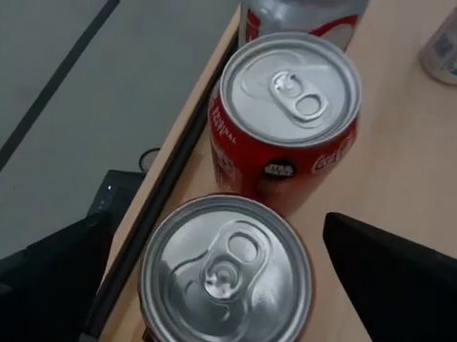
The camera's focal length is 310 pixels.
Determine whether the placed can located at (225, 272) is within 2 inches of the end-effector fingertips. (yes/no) Yes
